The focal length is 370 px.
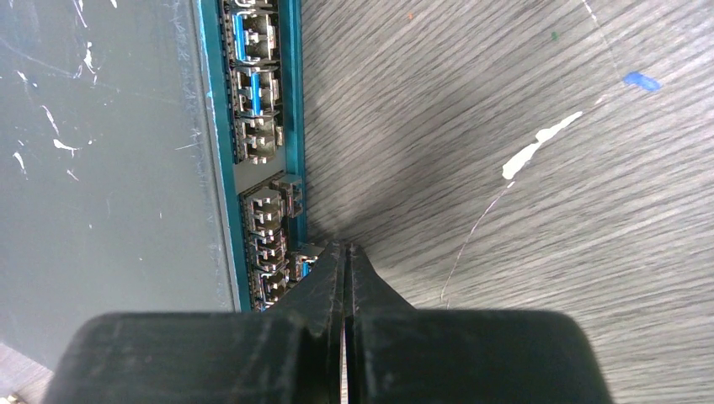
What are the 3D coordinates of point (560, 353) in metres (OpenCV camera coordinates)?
(0.019, 0.013, 0.032)

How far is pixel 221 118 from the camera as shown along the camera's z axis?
99 mm

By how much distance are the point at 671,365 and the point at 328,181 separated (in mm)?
129

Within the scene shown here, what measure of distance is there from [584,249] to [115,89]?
0.150 meters

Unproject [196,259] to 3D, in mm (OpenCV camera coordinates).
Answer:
(-53, 18, 124)

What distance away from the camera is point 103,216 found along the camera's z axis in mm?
135

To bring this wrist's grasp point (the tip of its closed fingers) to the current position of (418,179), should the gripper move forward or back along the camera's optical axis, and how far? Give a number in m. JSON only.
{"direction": "back", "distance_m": 0.025}

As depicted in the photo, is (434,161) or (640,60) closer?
(640,60)

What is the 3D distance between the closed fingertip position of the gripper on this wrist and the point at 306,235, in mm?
18

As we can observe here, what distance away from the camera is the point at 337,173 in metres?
0.136

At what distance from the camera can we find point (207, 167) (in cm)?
10.6

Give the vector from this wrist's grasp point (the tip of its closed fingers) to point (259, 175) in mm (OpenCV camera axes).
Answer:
(-28, -28, -28)

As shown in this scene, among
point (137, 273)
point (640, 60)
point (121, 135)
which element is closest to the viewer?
point (640, 60)

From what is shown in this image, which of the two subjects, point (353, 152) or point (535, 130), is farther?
point (353, 152)

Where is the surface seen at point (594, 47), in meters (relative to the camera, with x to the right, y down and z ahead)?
(0.062, -0.041, 0.092)

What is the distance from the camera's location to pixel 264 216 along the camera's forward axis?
0.119 meters

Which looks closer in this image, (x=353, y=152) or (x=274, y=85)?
(x=274, y=85)

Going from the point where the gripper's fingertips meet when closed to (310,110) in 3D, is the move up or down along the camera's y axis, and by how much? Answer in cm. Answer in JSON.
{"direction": "up", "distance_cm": 5.2}

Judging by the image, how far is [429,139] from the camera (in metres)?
0.118

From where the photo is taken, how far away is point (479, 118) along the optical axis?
109 mm

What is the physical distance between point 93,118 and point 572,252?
0.159 metres

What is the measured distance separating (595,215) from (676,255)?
2.4 centimetres

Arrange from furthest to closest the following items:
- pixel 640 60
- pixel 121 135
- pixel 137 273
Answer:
pixel 137 273 → pixel 121 135 → pixel 640 60

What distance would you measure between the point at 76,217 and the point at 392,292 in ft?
0.428

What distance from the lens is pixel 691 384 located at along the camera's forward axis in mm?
116

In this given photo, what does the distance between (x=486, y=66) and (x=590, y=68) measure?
26 mm

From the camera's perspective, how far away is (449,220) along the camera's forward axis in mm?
126
